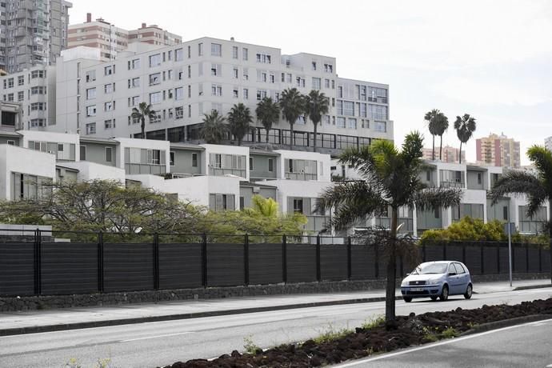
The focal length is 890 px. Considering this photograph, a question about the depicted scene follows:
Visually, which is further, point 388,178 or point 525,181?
point 525,181

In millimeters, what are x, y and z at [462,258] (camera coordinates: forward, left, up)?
(51875, -10939, -4333)

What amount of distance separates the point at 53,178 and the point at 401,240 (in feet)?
120

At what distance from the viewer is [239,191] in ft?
236

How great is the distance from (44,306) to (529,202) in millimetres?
26324

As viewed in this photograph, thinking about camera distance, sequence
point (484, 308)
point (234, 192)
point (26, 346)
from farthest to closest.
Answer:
1. point (234, 192)
2. point (484, 308)
3. point (26, 346)

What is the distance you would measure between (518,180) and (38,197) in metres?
24.0

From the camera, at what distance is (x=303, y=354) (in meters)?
13.0

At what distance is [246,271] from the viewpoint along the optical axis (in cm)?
3572

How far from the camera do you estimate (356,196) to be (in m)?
18.9

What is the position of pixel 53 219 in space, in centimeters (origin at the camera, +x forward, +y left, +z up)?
(4116, 1035, -165)

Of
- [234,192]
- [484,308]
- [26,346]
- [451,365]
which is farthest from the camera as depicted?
[234,192]

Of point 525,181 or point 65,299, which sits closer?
point 65,299

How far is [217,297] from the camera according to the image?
33.8 m

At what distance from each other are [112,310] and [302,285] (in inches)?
518

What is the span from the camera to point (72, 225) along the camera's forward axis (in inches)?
1553

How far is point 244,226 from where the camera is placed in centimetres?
4794

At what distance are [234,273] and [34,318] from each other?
40.4 feet

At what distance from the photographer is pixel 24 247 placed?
89.1 ft

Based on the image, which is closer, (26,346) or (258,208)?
(26,346)

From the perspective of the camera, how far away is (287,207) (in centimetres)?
7575

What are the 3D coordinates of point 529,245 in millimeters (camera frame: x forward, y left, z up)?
(60719, -17355, -4195)

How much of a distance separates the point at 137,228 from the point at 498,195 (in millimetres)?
18199
